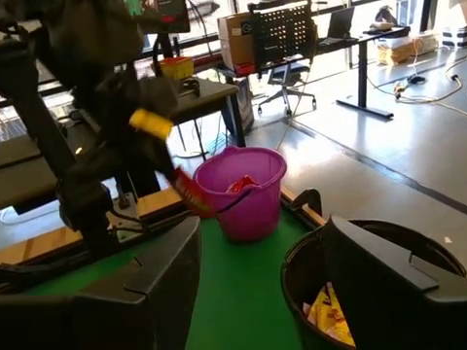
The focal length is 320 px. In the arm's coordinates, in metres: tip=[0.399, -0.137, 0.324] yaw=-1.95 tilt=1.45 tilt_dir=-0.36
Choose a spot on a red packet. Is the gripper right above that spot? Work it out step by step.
Red packet: at (186, 186)
Where the gripper would land: below the image
Error right in the image ≈ -0.108 m
Error up in the image ≈ 0.308 m
Image right, in the arm's axes = (cos(yaw), sin(yaw)) = (cos(-1.95), sin(-1.95)) = (-0.370, -0.929)
Image up, in the arm's axes = (-sin(yaw), cos(yaw)) = (0.929, -0.370)
Move = error right · image right + error up · image up = -0.108 · (-0.370, -0.929) + 0.308 · (0.929, -0.370) = (0.326, -0.014) m
New position = tip + move = (0.399, -0.137) + (0.326, -0.014) = (0.725, -0.151) m
Distance to move = √(0.326² + (-0.014)²) = 0.326 m
Lined up (within 0.02 m)? 0.326 ≥ 0.02, so no
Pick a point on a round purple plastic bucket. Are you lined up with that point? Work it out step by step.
Round purple plastic bucket: at (248, 222)
Where the gripper would land: below the image
Error right in the image ≈ -0.032 m
Error up in the image ≈ 0.356 m
Image right, in the arm's axes = (cos(yaw), sin(yaw)) = (cos(-1.95), sin(-1.95)) = (-0.370, -0.929)
Image up, in the arm's axes = (-sin(yaw), cos(yaw)) = (0.929, -0.370)
Move = error right · image right + error up · image up = -0.032 · (-0.370, -0.929) + 0.356 · (0.929, -0.370) = (0.343, -0.102) m
New position = tip + move = (0.399, -0.137) + (0.343, -0.102) = (0.742, -0.239) m
Distance to move = √(0.343² + (-0.102)²) = 0.358 m
Lined up (within 0.02 m)? 0.358 ≥ 0.02, so no
